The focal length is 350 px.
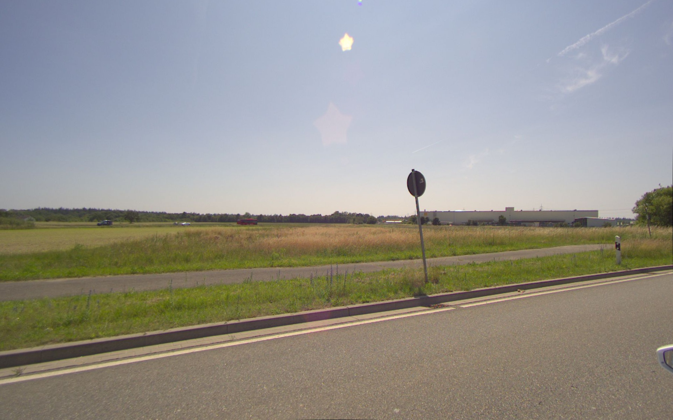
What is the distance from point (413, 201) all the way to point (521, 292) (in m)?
2.96

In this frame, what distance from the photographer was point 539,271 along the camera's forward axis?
31.8 feet

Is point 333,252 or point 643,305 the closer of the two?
point 643,305

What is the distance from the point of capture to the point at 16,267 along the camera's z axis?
891cm

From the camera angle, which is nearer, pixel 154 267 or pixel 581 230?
pixel 154 267

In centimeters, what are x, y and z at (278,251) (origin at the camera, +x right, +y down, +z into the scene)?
(-246, 153, 1394)

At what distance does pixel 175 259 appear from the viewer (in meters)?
11.6

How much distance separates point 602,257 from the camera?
13.4 m

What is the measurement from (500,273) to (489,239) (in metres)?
14.2

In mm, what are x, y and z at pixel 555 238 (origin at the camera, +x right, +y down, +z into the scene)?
(17138, 1971, 27298)

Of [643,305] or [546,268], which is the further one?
[546,268]

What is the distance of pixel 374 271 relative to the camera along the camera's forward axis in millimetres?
9455

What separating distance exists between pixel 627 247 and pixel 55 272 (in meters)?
21.4

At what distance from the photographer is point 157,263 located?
1080 cm

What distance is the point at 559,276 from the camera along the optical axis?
925cm

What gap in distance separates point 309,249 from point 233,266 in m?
4.75

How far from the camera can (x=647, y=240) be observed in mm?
15553

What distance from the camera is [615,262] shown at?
11667 mm

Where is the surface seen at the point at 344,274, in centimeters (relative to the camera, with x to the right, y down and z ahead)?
(14, 150, 863)

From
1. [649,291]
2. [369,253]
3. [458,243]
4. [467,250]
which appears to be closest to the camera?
[649,291]

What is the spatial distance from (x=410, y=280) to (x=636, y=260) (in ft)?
32.0

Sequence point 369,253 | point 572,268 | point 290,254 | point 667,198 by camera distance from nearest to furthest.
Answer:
point 572,268 → point 290,254 → point 369,253 → point 667,198

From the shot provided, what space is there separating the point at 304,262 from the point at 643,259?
12273 mm
